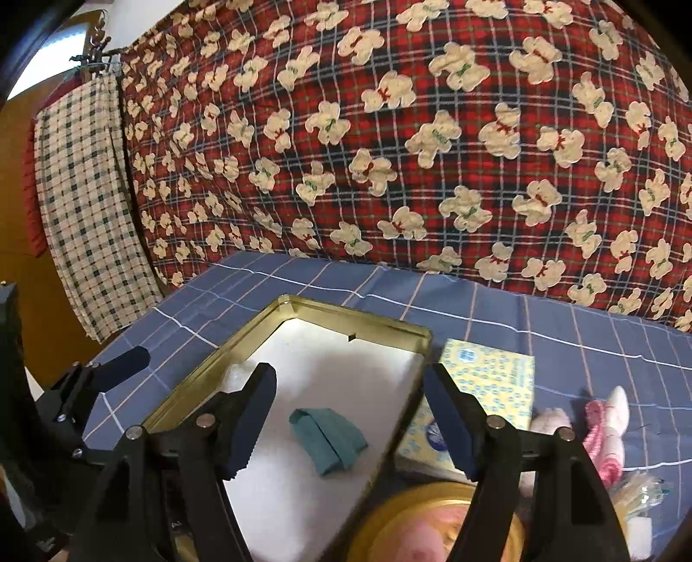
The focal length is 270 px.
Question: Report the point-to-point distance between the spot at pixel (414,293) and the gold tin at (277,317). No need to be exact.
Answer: About 20 cm.

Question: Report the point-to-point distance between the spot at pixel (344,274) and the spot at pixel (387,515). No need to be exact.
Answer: About 38 cm.

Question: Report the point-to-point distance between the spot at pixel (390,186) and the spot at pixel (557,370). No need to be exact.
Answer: About 34 cm.

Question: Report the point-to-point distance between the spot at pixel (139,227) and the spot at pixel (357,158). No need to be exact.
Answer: About 84 cm.

